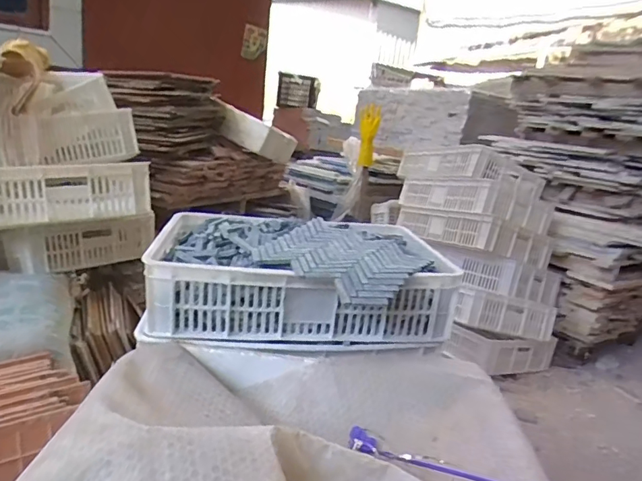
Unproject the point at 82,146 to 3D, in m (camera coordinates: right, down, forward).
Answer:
(-0.622, -0.245, 1.250)

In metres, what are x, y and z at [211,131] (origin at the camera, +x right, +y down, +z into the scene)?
(-0.409, -0.409, 1.790)

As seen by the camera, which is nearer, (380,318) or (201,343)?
(201,343)

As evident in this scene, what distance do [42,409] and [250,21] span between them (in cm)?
189.3

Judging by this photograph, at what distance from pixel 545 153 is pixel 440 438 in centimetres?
180.3

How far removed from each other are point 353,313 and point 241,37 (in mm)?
1821

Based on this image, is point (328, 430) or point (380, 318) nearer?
point (328, 430)

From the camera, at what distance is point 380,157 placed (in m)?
2.52

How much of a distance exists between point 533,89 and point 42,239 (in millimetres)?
1924

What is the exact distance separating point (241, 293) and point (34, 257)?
27.84 inches

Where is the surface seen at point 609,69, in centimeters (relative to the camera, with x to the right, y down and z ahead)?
(94.2, -56.1, 156.6)

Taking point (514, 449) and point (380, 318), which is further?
point (380, 318)

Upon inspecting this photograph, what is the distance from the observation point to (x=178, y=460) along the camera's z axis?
460 mm

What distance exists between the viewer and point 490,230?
183.3 centimetres

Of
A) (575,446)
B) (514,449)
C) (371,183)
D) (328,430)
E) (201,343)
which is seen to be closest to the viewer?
(514,449)

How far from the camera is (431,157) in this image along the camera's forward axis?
2273 mm

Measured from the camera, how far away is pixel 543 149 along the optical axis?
2132 mm

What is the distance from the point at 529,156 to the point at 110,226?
1.77 meters

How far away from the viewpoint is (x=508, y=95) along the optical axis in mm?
2462

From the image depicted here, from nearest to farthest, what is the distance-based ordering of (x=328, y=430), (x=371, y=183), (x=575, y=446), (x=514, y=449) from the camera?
(x=514, y=449) < (x=328, y=430) < (x=575, y=446) < (x=371, y=183)

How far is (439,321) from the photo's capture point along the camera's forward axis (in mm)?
892

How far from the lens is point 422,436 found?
26.37 inches

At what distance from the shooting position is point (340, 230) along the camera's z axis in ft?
3.29
